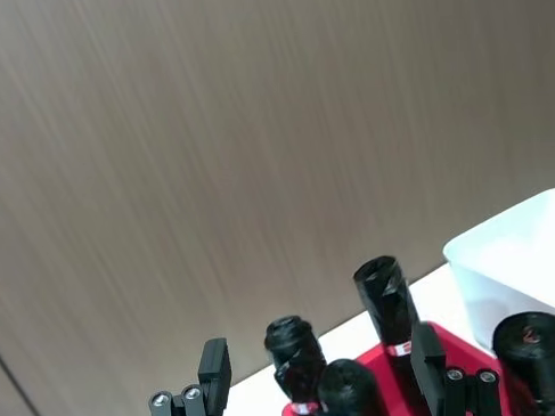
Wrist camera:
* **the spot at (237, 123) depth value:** 520 mm
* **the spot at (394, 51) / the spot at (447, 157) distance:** 172 mm
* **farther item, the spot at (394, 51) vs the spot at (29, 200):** the spot at (394, 51)
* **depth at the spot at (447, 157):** 634 mm
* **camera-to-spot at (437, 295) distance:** 606 mm
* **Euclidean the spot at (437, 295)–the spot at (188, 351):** 335 mm
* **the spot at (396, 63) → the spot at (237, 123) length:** 228 mm
